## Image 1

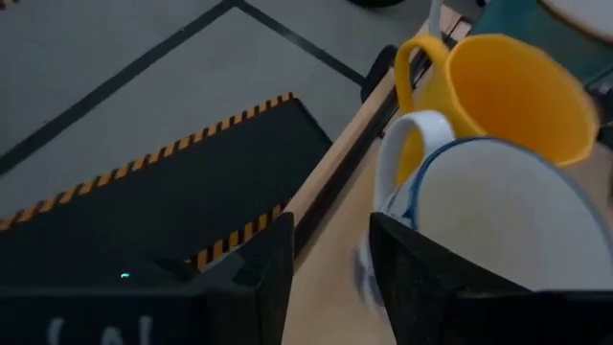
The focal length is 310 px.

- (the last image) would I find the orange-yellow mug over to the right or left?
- right
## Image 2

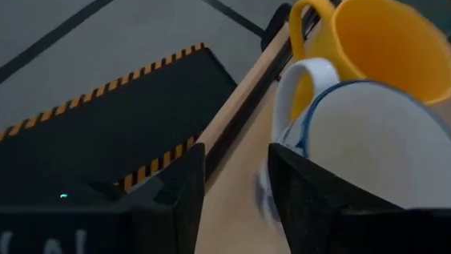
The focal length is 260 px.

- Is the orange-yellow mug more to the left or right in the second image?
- right
